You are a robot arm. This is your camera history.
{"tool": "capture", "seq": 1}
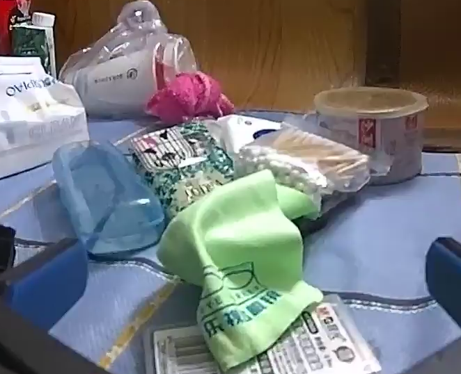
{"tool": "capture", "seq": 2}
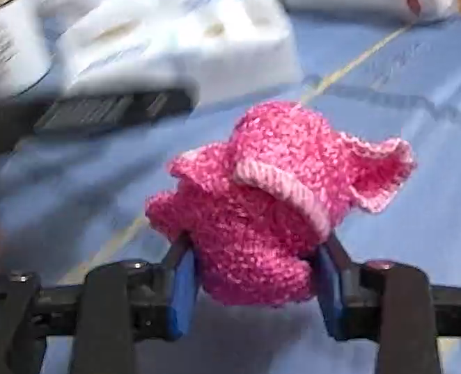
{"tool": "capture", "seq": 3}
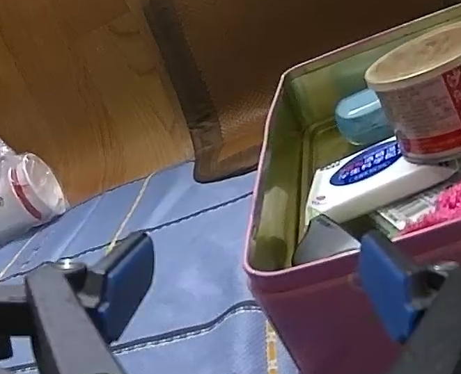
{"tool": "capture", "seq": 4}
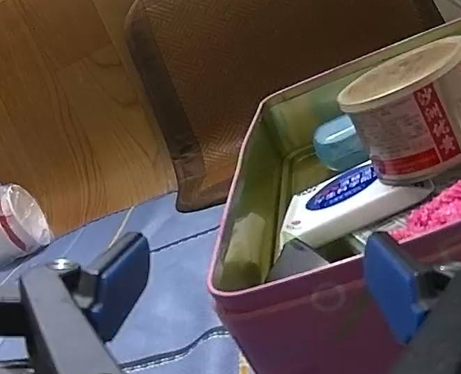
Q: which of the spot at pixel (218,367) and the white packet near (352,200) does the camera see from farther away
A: the white packet near (352,200)
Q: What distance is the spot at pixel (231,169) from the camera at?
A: approx. 588 mm
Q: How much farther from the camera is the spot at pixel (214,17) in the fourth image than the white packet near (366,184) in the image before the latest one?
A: 304 mm
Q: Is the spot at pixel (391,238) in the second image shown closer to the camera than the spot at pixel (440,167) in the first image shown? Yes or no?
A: yes
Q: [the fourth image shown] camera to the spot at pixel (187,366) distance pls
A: approx. 284 mm
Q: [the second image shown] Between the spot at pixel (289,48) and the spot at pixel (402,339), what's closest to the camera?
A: the spot at pixel (402,339)
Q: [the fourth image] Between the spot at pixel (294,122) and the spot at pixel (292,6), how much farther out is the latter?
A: approx. 142 mm
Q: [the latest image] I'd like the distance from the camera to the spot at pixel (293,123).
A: approx. 470 mm
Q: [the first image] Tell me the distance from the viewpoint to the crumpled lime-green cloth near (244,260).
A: approx. 228 mm
